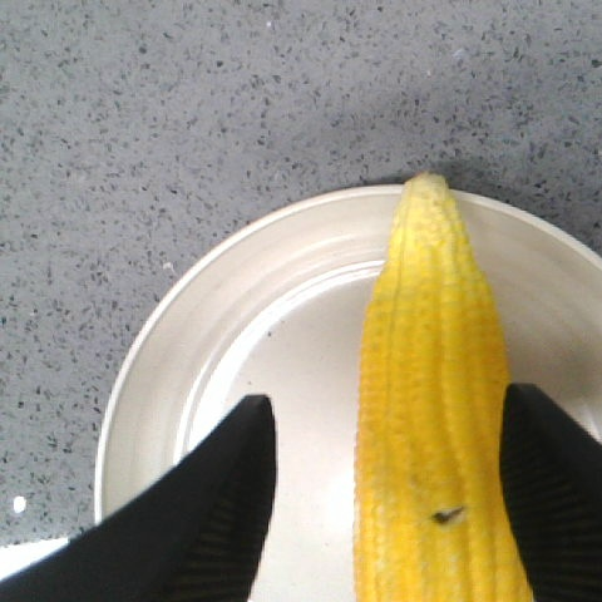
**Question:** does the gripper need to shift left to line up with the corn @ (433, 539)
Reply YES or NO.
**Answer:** NO

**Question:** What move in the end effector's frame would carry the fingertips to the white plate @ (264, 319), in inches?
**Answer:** left by 1.7, down by 1.0, forward by 4.1

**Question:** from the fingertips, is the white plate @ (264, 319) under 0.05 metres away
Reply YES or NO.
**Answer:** NO

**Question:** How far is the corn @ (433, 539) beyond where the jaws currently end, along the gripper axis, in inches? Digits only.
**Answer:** 1.1

